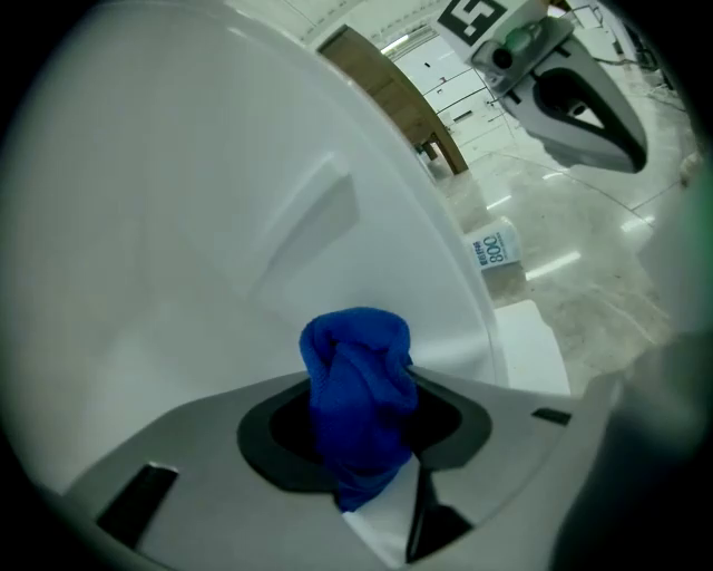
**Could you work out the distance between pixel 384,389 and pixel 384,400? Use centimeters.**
0.6 cm

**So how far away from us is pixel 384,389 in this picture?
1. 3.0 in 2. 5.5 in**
1

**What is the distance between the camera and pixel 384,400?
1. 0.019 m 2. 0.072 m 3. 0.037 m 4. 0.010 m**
2

